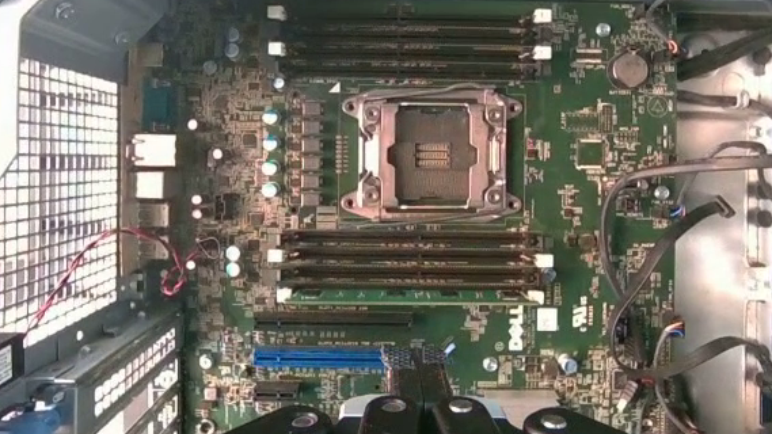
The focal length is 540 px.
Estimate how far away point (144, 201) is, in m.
0.293
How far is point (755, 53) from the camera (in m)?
0.329
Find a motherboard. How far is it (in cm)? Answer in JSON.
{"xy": [399, 166], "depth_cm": 30.9}
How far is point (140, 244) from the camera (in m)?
0.294
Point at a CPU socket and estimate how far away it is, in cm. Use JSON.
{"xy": [433, 145], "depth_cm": 31.0}
